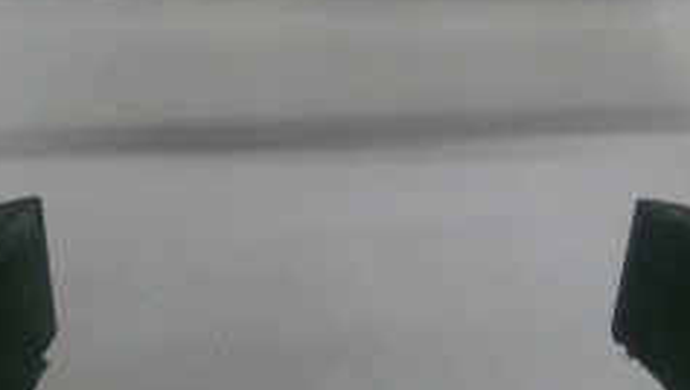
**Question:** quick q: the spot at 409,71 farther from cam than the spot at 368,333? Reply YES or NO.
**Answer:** YES.

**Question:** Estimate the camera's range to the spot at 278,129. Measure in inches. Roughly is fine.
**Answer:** 7 inches.

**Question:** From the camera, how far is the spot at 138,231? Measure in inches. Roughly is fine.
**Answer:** 6 inches.

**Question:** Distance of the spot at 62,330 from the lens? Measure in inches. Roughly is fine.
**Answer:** 5 inches.

